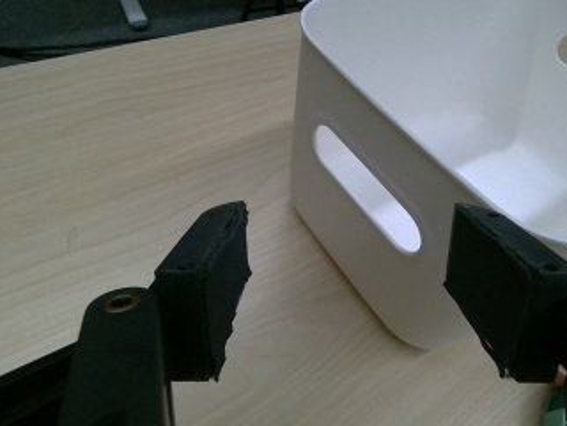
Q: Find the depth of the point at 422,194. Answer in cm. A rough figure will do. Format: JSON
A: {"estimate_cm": 15}
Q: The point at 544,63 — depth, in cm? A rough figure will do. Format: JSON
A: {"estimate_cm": 31}
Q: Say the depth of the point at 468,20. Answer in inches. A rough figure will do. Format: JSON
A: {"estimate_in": 11}
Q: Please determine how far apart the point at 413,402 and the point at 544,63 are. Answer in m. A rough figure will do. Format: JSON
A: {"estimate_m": 0.30}
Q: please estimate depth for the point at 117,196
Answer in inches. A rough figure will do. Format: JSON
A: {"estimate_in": 12}
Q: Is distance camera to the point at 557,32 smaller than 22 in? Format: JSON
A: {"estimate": true}
